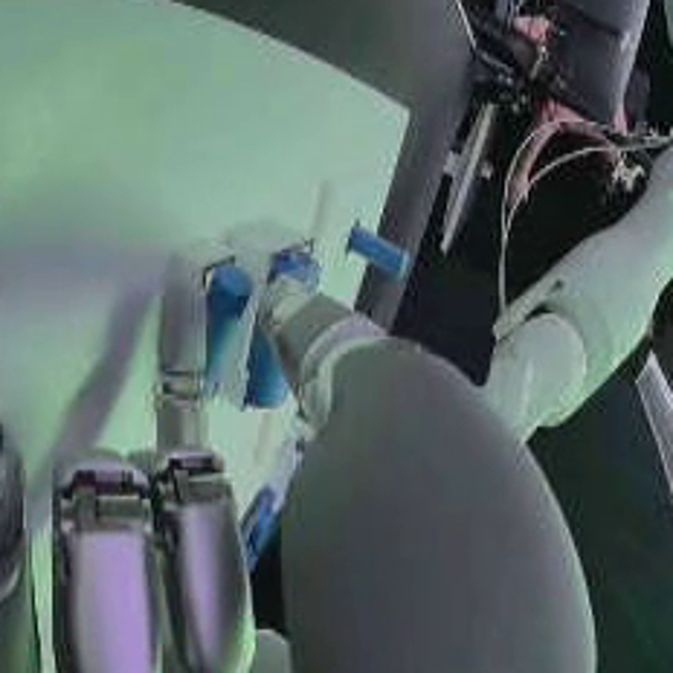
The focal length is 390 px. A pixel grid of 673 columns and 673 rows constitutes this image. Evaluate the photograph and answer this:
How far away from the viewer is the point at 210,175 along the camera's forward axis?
131mm

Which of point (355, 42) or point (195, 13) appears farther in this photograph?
point (355, 42)

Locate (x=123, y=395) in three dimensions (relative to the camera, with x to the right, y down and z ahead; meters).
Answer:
(-0.076, 0.016, 0.125)

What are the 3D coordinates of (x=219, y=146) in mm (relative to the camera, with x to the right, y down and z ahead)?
(-39, -55, 131)

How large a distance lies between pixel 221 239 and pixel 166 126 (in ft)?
0.162

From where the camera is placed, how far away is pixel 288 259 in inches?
6.62

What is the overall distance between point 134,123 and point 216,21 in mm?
41

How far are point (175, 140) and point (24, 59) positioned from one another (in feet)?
0.174

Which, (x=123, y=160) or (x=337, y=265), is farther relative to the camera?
(x=337, y=265)

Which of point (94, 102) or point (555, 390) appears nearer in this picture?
point (94, 102)

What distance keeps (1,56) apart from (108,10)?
30 millimetres

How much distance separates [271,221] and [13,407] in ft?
0.423

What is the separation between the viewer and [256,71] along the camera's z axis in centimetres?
13.6

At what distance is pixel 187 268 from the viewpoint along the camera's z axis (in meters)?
0.130

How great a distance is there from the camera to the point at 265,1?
0.415 ft

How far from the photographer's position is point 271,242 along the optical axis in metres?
0.166

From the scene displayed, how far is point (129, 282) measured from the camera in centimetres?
11.1

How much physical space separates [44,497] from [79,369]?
3.9 centimetres

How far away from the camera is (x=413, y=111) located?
358 millimetres

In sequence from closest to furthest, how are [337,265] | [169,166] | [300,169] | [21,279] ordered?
1. [21,279]
2. [169,166]
3. [300,169]
4. [337,265]

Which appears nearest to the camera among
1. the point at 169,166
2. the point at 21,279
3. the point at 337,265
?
the point at 21,279

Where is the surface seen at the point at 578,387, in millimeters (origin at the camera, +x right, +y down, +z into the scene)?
(255, 34, 376)

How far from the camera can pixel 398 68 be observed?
282 mm
